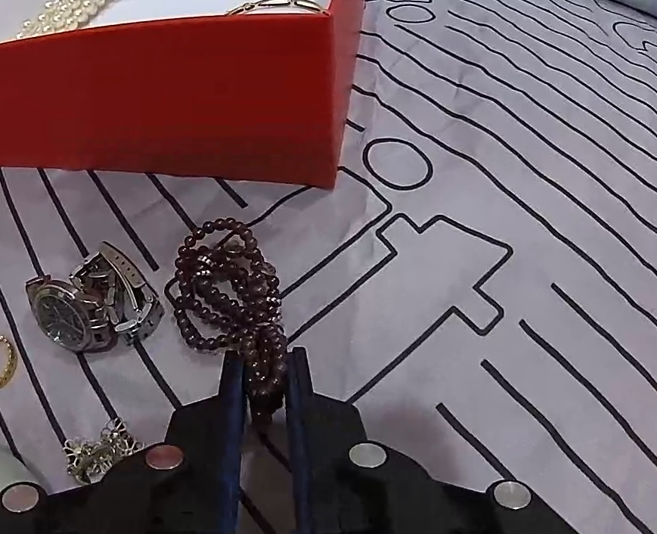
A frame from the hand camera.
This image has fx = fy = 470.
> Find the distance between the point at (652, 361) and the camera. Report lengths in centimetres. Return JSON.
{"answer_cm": 12.5}
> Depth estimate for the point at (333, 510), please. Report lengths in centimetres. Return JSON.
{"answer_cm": 7.1}
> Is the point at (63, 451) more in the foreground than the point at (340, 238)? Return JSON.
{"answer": true}
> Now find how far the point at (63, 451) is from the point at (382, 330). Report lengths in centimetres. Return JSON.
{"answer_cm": 10.3}
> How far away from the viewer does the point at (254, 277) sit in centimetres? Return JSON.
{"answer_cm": 13.7}
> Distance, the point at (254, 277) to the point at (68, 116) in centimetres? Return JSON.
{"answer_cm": 9.1}
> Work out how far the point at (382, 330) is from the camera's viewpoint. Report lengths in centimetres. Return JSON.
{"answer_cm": 13.6}
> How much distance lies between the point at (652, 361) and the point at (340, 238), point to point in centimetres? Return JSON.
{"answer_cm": 11.4}
